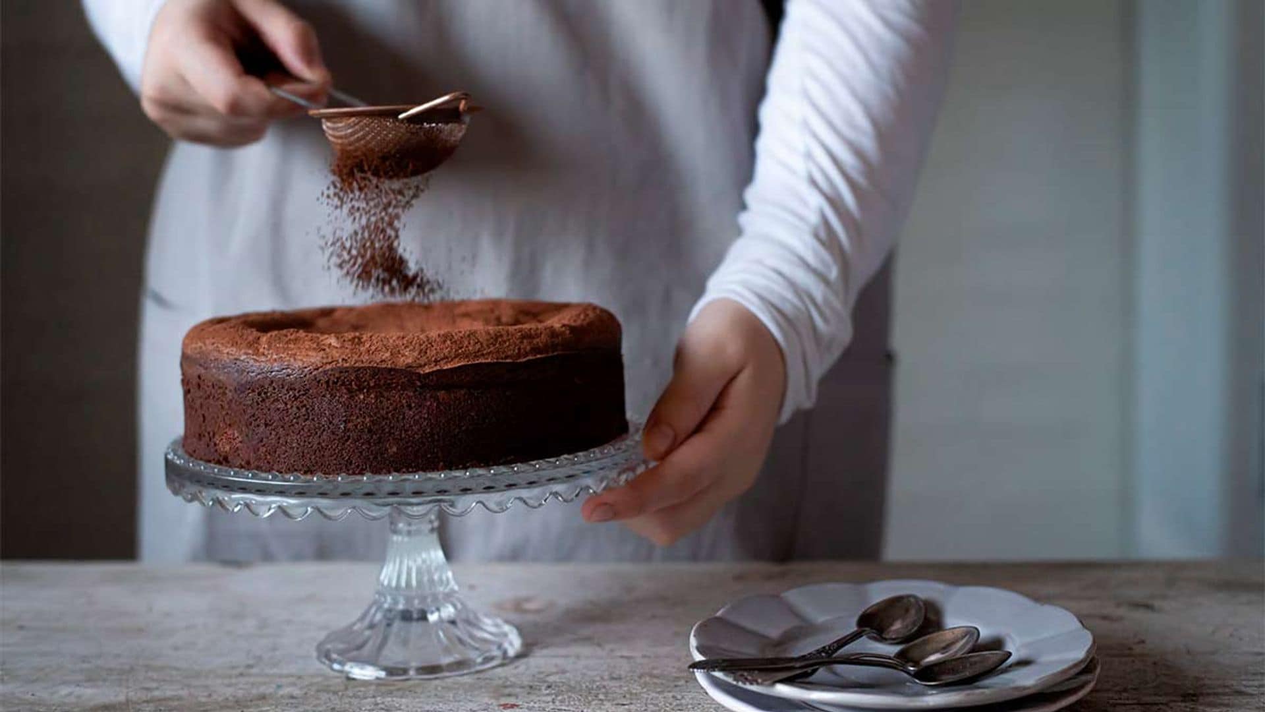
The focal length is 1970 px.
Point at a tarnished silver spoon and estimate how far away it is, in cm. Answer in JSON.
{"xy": [904, 654], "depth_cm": 96.6}
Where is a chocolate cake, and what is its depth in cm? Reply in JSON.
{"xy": [401, 387], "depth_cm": 99.0}
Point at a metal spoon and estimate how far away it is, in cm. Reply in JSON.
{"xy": [874, 660], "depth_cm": 95.4}
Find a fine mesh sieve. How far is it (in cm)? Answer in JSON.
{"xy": [395, 136], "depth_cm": 105.9}
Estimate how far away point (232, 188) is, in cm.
135.5
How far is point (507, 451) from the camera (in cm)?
100.6
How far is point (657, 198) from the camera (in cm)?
134.9
